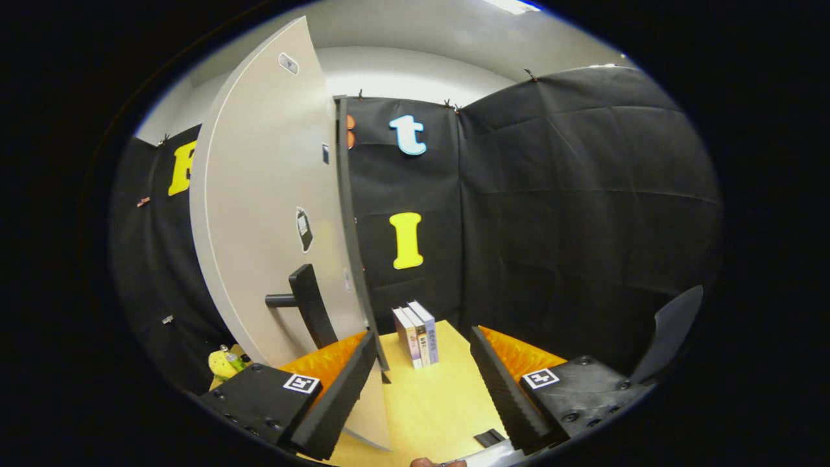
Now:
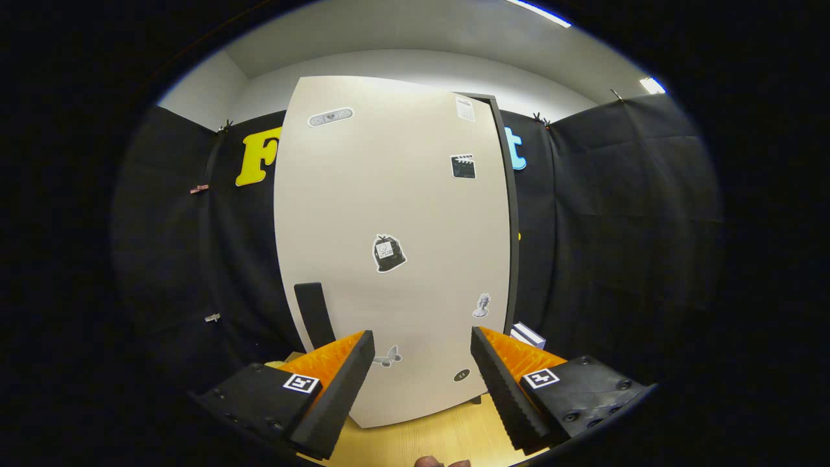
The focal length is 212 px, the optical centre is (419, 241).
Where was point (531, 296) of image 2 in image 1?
[440, 276]
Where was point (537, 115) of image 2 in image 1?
[447, 102]
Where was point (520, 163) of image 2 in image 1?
[418, 148]
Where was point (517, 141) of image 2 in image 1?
[419, 128]
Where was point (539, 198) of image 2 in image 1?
[440, 181]
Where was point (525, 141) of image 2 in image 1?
[428, 127]
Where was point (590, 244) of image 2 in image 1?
[496, 222]
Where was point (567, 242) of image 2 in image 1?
[473, 222]
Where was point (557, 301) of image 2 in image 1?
[471, 280]
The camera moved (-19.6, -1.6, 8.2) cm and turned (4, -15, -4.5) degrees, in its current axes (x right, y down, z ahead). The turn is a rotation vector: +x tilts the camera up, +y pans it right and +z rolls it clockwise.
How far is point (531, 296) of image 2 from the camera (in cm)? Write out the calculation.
In image 1: (440, 276)
Lens distortion: too large to triangulate
Estimated depth ≈ 96.5 cm
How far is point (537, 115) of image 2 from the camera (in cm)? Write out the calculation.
In image 1: (447, 102)
Lens distortion: too large to triangulate
Estimated depth ≈ 87.0 cm
